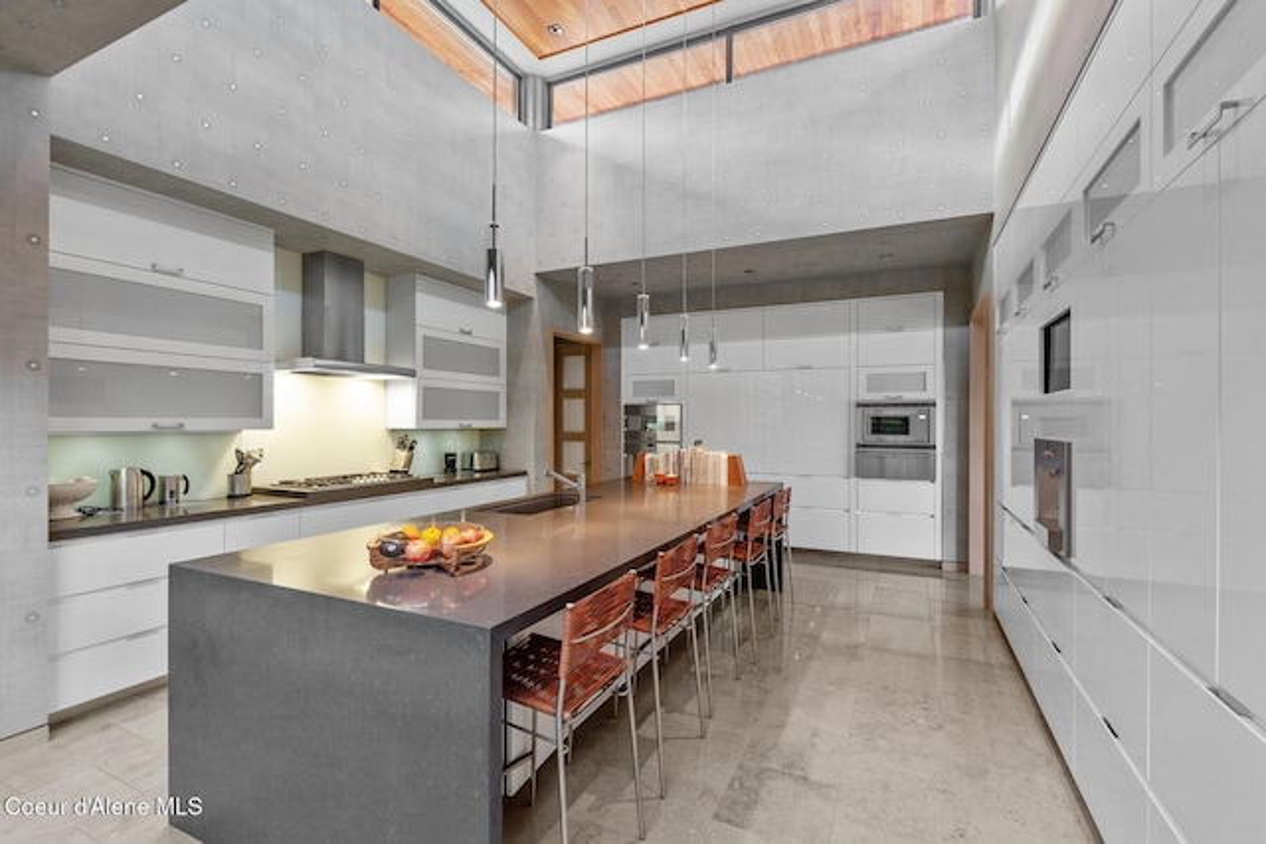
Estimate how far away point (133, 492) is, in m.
3.154
